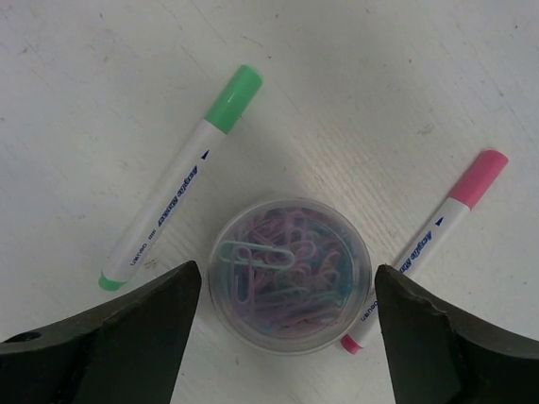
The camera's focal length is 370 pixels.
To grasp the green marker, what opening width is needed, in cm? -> 1.3
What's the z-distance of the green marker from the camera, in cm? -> 17.3
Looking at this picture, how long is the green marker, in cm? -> 12.3
